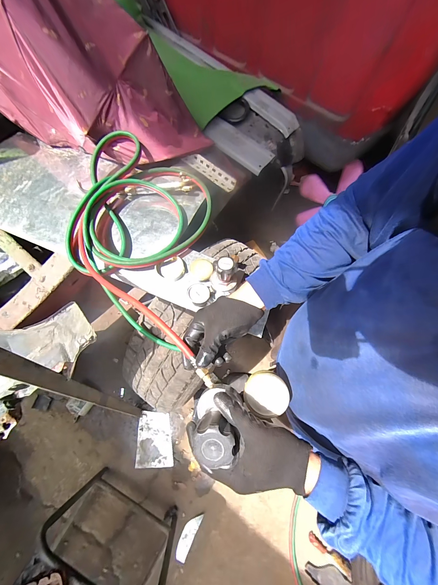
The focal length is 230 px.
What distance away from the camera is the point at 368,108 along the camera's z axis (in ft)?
3.363

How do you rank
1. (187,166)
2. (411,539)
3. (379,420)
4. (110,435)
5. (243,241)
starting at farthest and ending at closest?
(243,241) > (110,435) > (187,166) > (411,539) > (379,420)

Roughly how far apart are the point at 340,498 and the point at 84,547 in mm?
1470

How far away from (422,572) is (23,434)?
161.1 centimetres

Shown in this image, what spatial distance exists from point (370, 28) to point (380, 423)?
4.968 ft

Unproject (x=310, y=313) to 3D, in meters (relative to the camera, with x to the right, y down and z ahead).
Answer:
(0.139, 0.032, 0.347)

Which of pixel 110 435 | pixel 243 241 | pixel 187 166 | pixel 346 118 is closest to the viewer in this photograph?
pixel 187 166

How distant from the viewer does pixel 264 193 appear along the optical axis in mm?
1543

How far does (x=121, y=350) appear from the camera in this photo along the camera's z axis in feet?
4.444

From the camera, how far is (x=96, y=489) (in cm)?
113.8

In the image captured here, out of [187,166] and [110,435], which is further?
[110,435]

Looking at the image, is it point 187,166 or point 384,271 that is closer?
point 384,271

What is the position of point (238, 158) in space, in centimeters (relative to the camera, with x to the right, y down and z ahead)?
(7.8, -54.8, 92.8)

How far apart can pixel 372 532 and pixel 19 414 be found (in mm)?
720

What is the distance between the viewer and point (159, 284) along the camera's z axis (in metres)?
0.663

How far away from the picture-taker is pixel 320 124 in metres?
1.099

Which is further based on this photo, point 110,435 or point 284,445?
point 110,435

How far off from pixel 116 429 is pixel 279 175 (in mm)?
1799

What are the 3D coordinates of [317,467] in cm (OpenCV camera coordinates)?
(12.5, 22.3, 28.9)

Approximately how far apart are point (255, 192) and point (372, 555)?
158.0 cm

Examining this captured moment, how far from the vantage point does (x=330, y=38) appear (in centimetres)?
99.6

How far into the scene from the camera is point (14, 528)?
108.6 cm

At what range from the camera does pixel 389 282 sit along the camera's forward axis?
0.222 m
